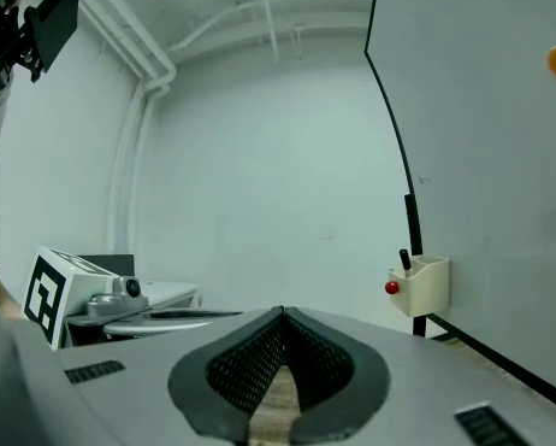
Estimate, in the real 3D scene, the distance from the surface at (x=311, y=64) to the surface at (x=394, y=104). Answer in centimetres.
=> 179.8 cm
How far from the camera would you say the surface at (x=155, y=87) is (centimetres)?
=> 154.5 cm
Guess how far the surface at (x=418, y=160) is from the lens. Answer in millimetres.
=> 394 mm
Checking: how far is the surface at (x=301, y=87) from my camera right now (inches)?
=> 62.3 in
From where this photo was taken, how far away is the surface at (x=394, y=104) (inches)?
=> 17.5 in
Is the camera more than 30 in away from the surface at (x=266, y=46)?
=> yes
